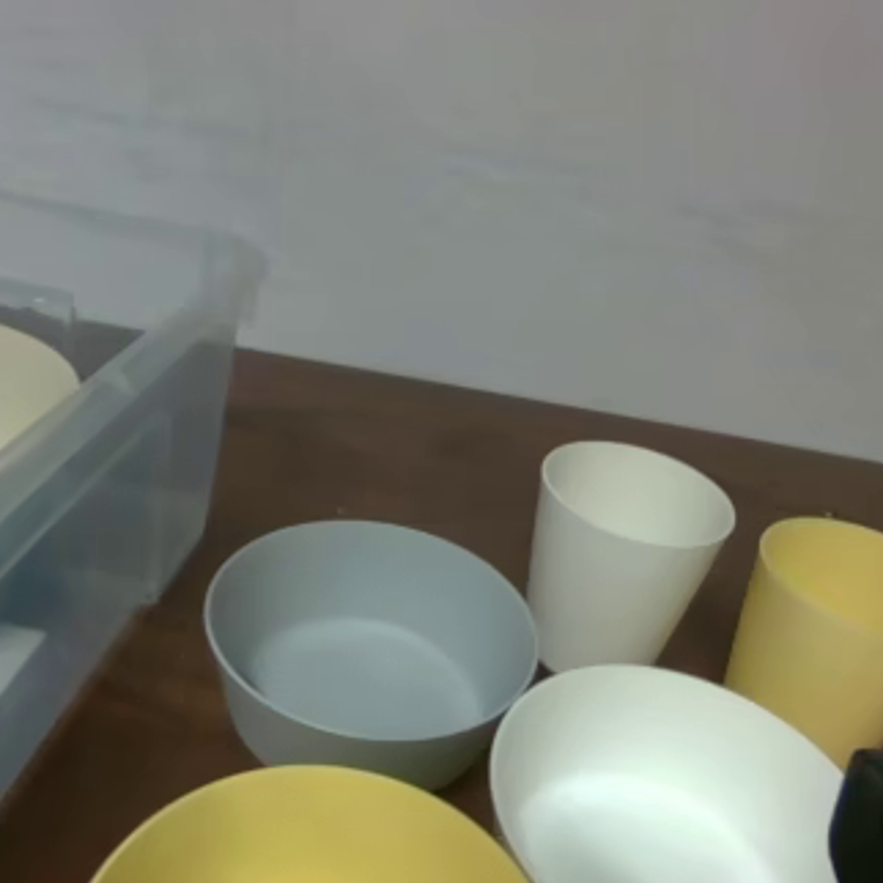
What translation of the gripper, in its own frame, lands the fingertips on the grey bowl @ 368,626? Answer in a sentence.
The TCP reaches the grey bowl @ 368,626 after a tool-frame translation of 1.3 cm to the left, 14.0 cm down and 25.0 cm forward.

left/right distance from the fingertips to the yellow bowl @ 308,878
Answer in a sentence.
Lining my fingers up with the yellow bowl @ 308,878 takes a sideways move of 2.6 cm to the left.

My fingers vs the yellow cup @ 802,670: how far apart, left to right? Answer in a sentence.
The lateral offset of the yellow cup @ 802,670 from the gripper fingertips is 14.1 cm to the right.

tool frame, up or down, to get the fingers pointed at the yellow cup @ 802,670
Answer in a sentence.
To aim directly at the yellow cup @ 802,670, the end effector must shift, in its own frame, down.

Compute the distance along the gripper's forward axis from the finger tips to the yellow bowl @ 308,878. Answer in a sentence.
The approach-axis offset between the TCP and the yellow bowl @ 308,878 is 11.9 cm.

